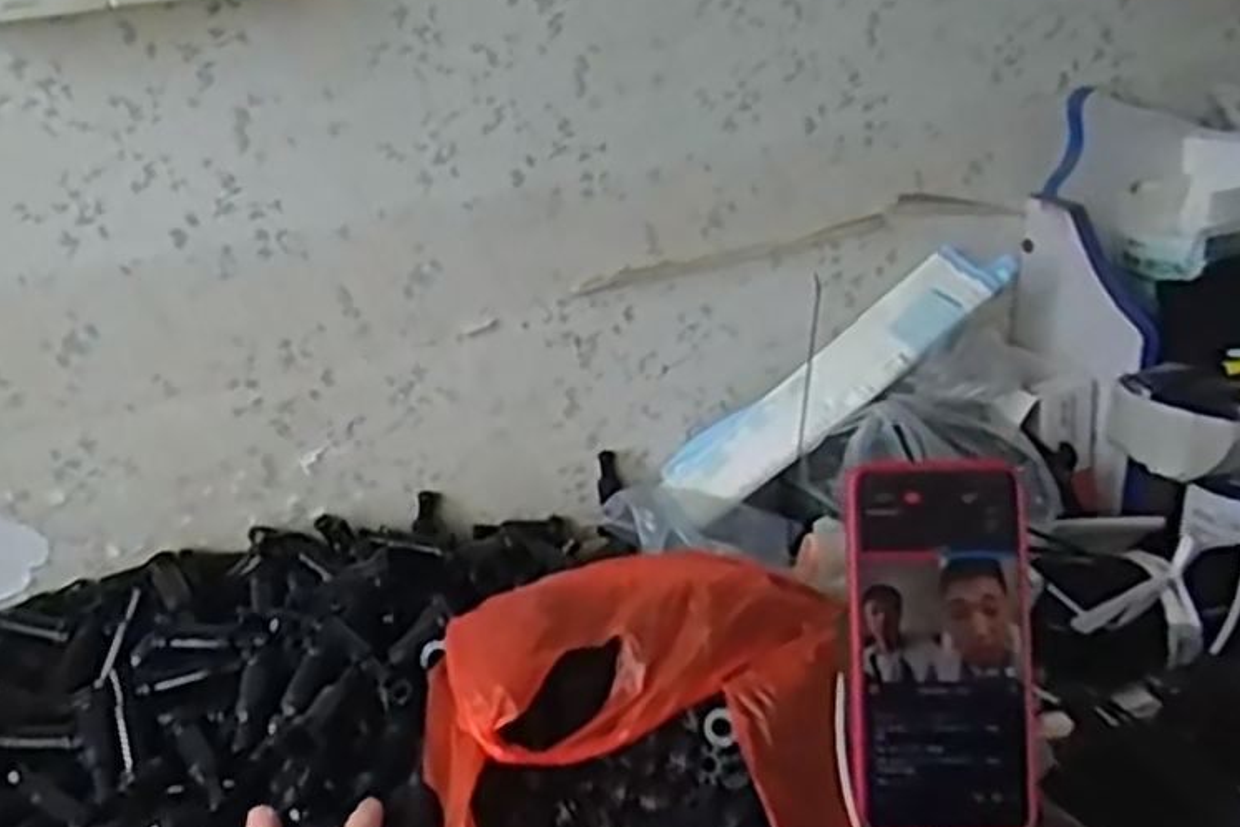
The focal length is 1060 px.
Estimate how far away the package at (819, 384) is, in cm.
80.3
